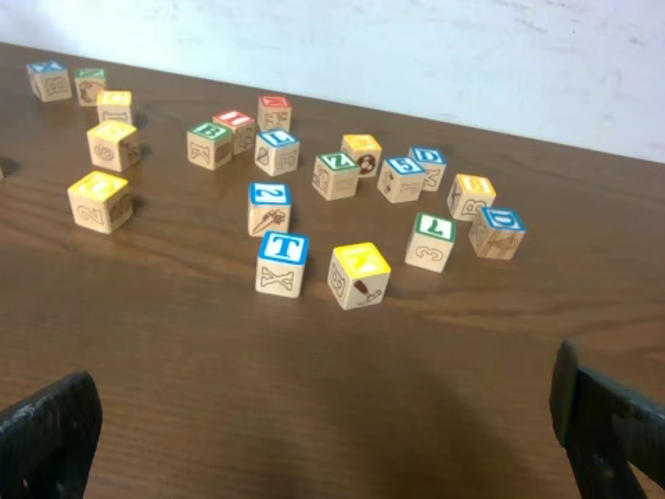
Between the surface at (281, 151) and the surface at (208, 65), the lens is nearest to the surface at (281, 151).
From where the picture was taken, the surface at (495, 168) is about 0.49 metres away.
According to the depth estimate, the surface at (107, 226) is 0.31 metres from the camera.
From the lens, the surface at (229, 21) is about 0.53 metres away.
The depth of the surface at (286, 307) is 0.29 metres.
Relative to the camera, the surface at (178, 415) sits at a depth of 0.22 metres.
